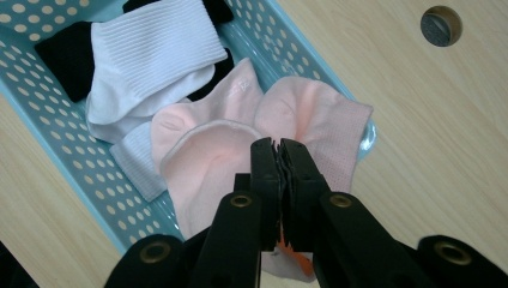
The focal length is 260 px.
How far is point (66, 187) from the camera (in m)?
0.271
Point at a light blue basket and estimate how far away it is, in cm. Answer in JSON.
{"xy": [261, 37], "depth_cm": 25.9}
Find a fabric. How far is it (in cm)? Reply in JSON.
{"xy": [141, 42], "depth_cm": 23.3}
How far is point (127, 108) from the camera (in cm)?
24.3
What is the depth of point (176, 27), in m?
0.241
